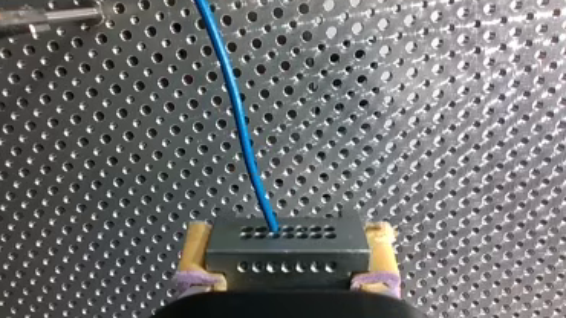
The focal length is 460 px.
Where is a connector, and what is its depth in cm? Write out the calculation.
Location: (286, 242)
Edge pixels: (204, 257), (367, 247)
Apparent size = sqrt((367 - 204)^2 + (257 - 247)^2) = 163 px
Real size ≈ 4.0 cm
Depth = focal length * real size / apparent size = 460 * 4.0 / 163 = 11.3 cm
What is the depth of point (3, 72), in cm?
37.5
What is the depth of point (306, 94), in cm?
37.7
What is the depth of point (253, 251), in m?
0.112
